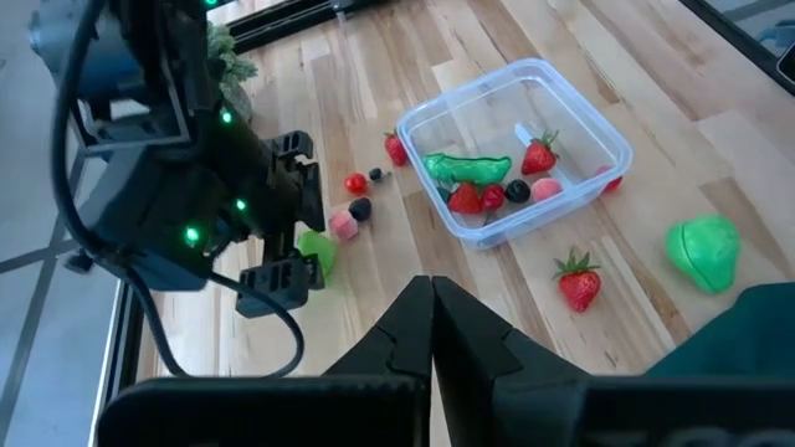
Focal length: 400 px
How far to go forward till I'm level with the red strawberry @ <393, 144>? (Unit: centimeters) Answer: ~36.9 cm
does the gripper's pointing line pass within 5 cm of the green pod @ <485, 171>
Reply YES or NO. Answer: NO
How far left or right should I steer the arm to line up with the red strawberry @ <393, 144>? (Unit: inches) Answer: left by 0.8 in
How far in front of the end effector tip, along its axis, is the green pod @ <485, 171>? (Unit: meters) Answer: ~0.310 m
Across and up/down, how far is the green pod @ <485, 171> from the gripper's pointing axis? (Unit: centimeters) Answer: right by 7.5 cm, down by 3.2 cm
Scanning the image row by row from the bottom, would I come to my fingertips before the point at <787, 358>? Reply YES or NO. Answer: NO
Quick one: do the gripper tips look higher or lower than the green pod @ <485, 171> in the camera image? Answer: lower
